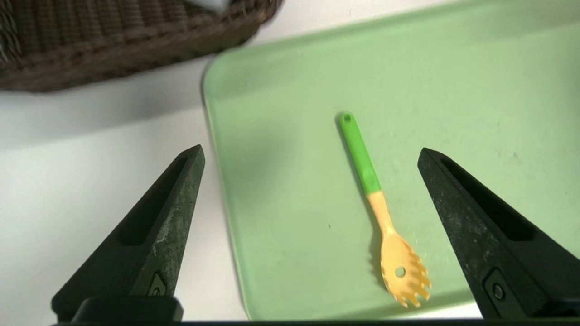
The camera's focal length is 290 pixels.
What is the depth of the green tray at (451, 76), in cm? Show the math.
True span ~ 27.2 cm
Edges: (386, 18), (440, 308)
Span in pixels = sqrt((440 - 386)**2 + (308 - 18)**2) = 295 px
Distance from the camera = focal length * true span / span in pixels = 290 * 27.2 / 295 = 26.7 cm
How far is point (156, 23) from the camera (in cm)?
28.3
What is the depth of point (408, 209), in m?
0.268
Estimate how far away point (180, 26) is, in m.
0.193
